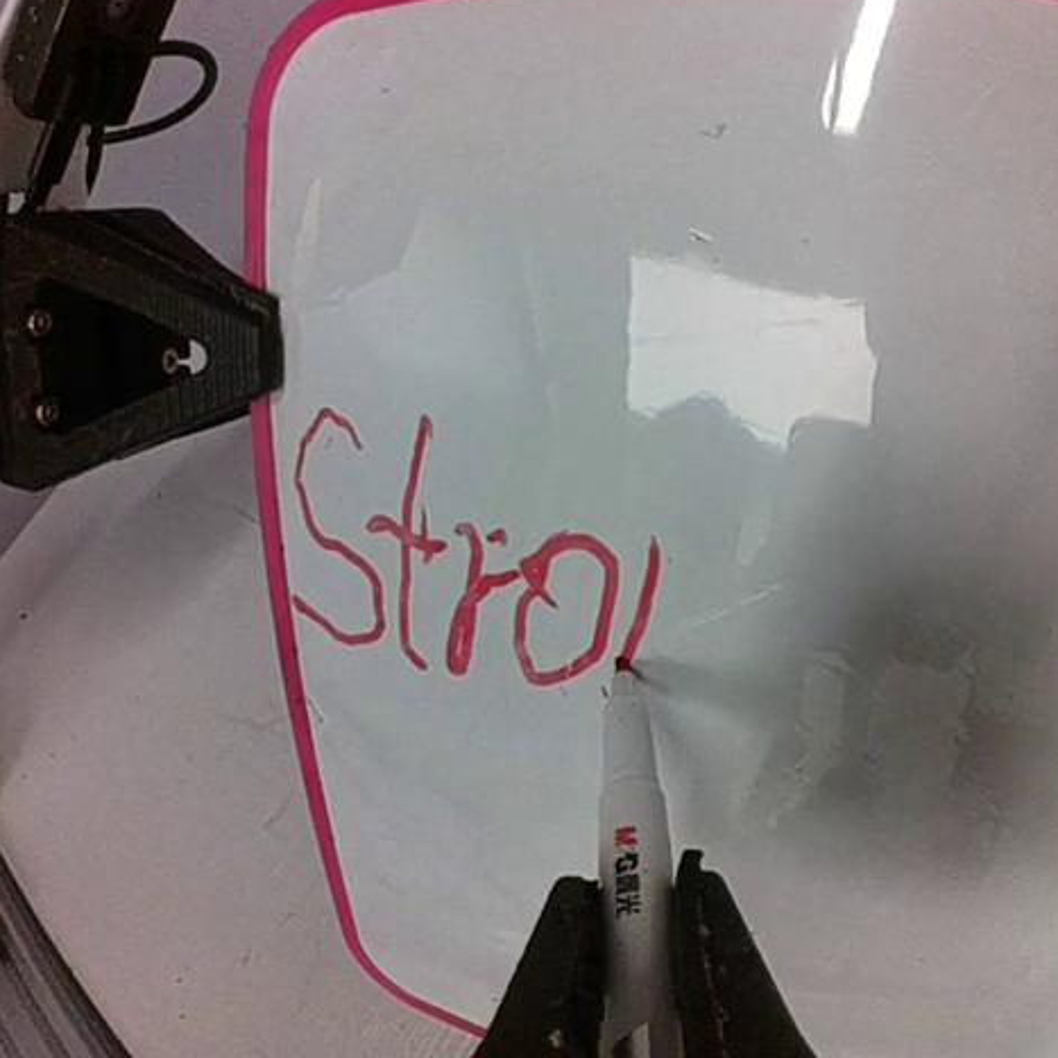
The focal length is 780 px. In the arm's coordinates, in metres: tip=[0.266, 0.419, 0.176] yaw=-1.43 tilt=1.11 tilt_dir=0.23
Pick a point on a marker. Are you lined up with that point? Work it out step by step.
Marker: pixel (642, 1029)
Going straight down, the gripper lands at: (652, 902)
Offset right in the image ≈ 0.004 m
Offset up in the image ≈ -0.017 m
Image right, in the arm's axes = (cos(yaw), sin(yaw)) = (cos(-1.43), sin(-1.43)) = (0.140, -0.990)
Image up, in the arm's axes = (-sin(yaw), cos(yaw)) = (0.990, 0.140)
Move = offset right × image right + offset up × image up = 0.004 × (0.140, -0.990) + (-0.017) × (0.990, 0.140) = (-0.016, -0.006) m
Goal = tip + move = (0.266, 0.419) + (-0.016, -0.006) = (0.250, 0.413) m
Distance to move = √((-0.016)² + (-0.006)²) = 0.017 m
Lined up (within 0.02 m)? 0.017 < 0.02, so yes
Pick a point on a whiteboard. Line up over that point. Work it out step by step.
Whiteboard: pixel (868, 354)
Going straight down, the gripper lands at: (652, 902)
Offset right in the image ≈ 0.040 m
Offset up in the image ≈ 0.073 m
Image right, in the arm's axes = (cos(yaw), sin(yaw)) = (cos(-1.43), sin(-1.43)) = (0.140, -0.990)
Image up, in the arm's axes = (-sin(yaw), cos(yaw)) = (0.990, 0.140)
Move = offset right × image right + offset up × image up = 0.040 × (0.140, -0.990) + 0.073 × (0.990, 0.140) = (0.078, -0.029) m
Goal = tip + move = (0.266, 0.419) + (0.078, -0.029) = (0.344, 0.390) m
Distance to move = √(0.078² + (-0.029)²) = 0.083 m
Lined up before the move (within 0.02 m)? 0.083 ≥ 0.02, so no
